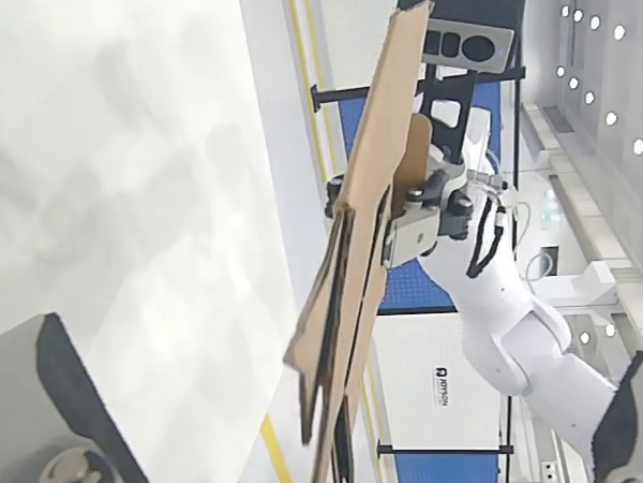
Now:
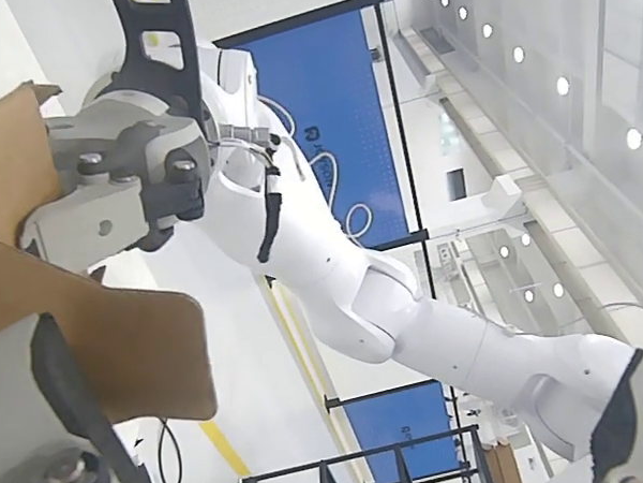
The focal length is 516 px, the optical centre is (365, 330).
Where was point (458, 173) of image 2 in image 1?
[553, 250]
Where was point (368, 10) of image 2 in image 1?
[508, 83]
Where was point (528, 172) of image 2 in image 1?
[627, 263]
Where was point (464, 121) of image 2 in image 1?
[570, 201]
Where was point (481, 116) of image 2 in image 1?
[588, 199]
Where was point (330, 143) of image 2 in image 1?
hidden
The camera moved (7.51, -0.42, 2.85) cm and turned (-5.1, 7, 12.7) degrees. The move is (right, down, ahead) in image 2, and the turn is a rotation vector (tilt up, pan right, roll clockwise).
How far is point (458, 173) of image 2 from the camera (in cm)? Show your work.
Same point in image 1: (553, 250)
Lens distortion: small
Without the rotation = (553, 250) rotated by (5.1, -7, -12.7) degrees = (461, 174)
Disparity in x = 461 - 458 = 3 px, too small to triangulate
Depth ≈ 619.1 cm
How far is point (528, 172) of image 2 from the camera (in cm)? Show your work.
Same point in image 1: (627, 263)
Lens distortion: small
Without the rotation = (627, 263) rotated by (5.1, -7, -12.7) degrees = (532, 173)
Disparity in x = 532 - 528 = 4 px, too small to triangulate
Depth ≈ 614.0 cm
